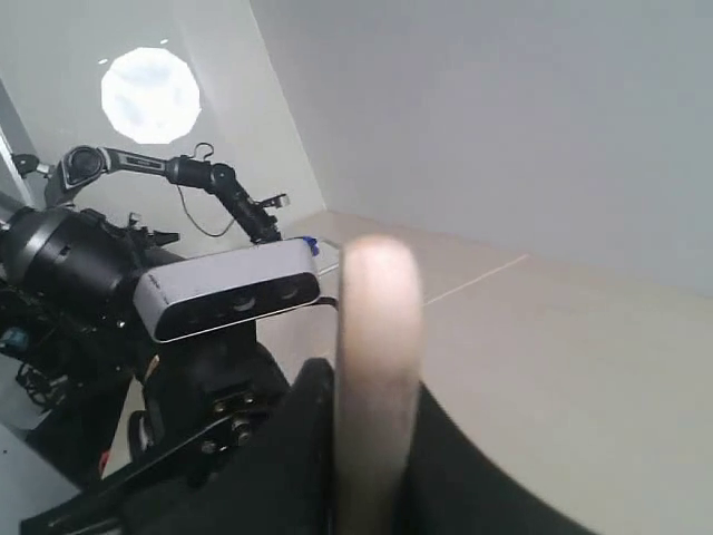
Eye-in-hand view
Operator: Camera distance of the spot at pixel <311, 380>?
A: 2.3 centimetres B: 1.1 centimetres C: 10.4 centimetres D: 4.9 centimetres
Robot: C
Operator: Estimate the camera's range to the spot at pixel <442, 469>.
A: 7.6 centimetres B: 5.2 centimetres
Robot: A
Operator: How far back from the lens is the spot at pixel <98, 69>?
A: 306.9 centimetres B: 185.2 centimetres C: 67.5 centimetres D: 111.8 centimetres
Robot: B
Operator: I'm trying to figure out how much farther back the spot at pixel <349, 156> is than the spot at pixel <699, 447>. Any idea?
A: 115.5 centimetres B: 222.5 centimetres
Robot: A
Operator: farther from camera: the spot at pixel <129, 400> or the spot at pixel <647, 498>?
A: the spot at pixel <129, 400> B: the spot at pixel <647, 498>
Robot: A
